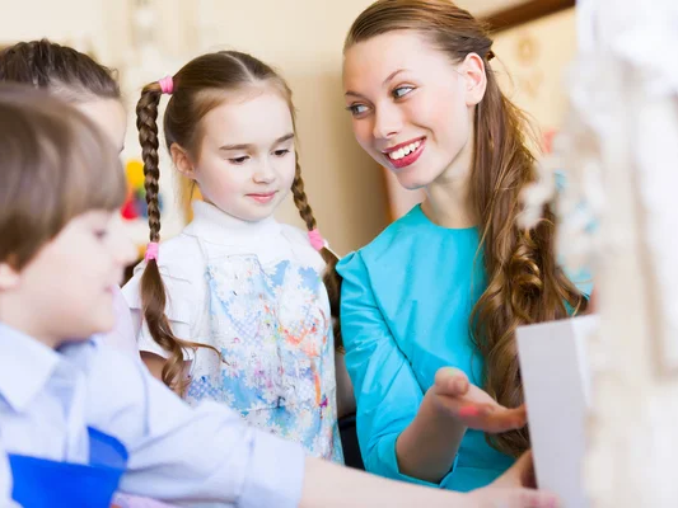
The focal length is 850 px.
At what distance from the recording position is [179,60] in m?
2.88

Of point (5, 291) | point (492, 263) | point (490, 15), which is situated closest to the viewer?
point (5, 291)

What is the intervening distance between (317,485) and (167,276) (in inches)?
28.3

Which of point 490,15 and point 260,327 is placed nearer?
point 260,327

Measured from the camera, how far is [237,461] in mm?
871

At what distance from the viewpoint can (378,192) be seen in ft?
10.5

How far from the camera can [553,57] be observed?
258 centimetres

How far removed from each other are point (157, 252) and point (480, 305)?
605mm

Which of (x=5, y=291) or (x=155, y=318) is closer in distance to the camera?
(x=5, y=291)

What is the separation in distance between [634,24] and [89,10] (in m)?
2.49

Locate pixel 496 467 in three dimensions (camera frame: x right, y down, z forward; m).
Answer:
(0.23, 0.32, 1.26)

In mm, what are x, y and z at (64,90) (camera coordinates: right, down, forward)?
(-419, -250, 1293)

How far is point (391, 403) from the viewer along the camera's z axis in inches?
51.7

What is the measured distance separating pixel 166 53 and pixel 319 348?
168 cm

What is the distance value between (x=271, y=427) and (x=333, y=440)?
4.9 inches

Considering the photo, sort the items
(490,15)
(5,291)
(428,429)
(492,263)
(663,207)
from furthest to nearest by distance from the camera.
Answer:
(490,15) → (492,263) → (428,429) → (5,291) → (663,207)

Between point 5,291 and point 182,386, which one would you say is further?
point 182,386

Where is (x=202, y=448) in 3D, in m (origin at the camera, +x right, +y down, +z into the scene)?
(-0.14, 0.20, 0.86)

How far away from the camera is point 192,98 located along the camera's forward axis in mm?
1574

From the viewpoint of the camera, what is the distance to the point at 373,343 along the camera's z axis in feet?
4.60

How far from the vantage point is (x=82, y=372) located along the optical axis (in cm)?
87

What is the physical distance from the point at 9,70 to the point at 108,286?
64 centimetres

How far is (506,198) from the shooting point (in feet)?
4.47
